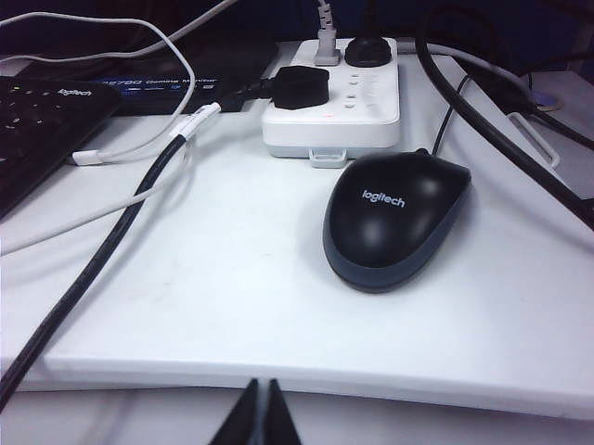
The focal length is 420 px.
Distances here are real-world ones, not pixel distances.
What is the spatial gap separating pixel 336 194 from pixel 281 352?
7.9cm

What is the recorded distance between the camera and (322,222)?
0.763 feet

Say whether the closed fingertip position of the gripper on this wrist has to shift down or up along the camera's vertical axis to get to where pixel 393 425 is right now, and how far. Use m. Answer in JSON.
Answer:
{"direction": "down", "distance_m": 0.052}

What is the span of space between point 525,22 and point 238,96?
0.408 meters

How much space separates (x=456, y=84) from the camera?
0.369 m

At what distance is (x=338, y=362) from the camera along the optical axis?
0.545ft

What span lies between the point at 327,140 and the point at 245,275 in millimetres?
113

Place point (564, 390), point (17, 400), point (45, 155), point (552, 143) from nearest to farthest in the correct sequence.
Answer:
point (564, 390)
point (17, 400)
point (45, 155)
point (552, 143)

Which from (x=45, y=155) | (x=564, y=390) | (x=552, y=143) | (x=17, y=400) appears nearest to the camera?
(x=564, y=390)

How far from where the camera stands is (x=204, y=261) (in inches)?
8.43

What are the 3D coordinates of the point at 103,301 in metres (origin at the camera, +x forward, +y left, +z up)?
(0.197, 0.092, -0.037)

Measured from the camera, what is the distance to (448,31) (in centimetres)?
51.1

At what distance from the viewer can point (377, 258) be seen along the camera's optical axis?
18.0 cm

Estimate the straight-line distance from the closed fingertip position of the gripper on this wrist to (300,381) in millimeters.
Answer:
77

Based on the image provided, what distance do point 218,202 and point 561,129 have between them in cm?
33.6

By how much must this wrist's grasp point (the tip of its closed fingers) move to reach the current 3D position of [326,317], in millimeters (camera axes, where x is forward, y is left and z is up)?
(87, -19, -5)

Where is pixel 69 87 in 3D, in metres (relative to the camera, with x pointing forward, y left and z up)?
(0.328, 0.180, 0.104)

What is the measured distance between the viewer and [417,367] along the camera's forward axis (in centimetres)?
16.3

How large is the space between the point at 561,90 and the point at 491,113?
0.691 ft

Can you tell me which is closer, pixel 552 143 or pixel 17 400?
pixel 17 400

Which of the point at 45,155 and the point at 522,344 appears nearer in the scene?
the point at 522,344

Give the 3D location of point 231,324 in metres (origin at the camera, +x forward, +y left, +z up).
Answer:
(0.183, 0.031, -0.045)

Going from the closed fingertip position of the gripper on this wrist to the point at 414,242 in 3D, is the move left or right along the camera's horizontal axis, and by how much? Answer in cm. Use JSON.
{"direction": "right", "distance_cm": 5.7}

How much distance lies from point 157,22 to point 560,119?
0.421 metres

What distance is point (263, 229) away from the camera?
231 millimetres

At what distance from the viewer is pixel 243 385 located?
0.171m
